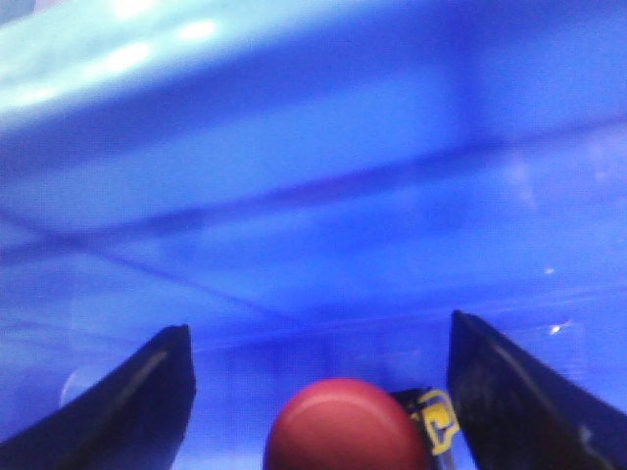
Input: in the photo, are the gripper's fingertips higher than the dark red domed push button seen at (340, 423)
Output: yes
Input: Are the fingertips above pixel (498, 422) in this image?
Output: yes
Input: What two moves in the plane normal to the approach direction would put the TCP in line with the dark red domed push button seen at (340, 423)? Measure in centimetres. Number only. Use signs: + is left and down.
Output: (-0.4, +1.0)
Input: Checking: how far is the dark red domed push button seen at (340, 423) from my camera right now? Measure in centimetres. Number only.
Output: 10.9
